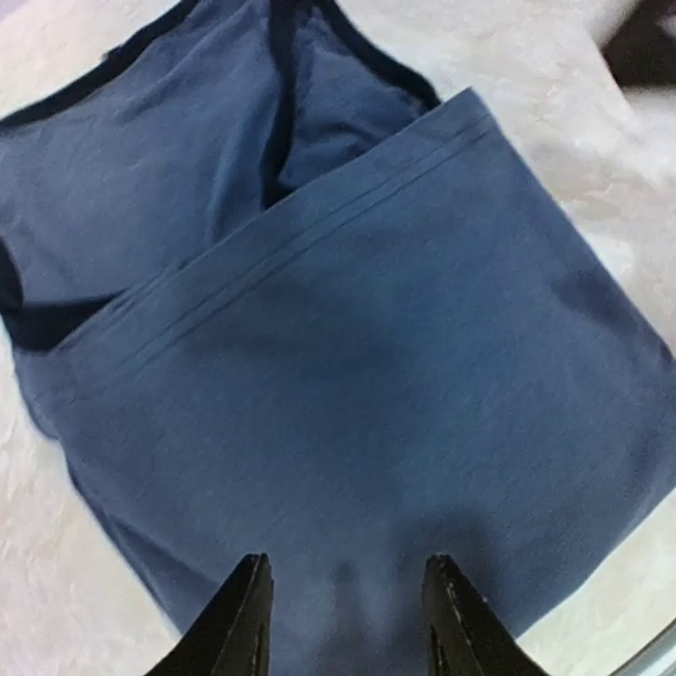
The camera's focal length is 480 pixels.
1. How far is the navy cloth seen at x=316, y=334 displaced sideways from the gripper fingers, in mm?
left 14
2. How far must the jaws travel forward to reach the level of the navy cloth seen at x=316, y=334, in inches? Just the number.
5.0
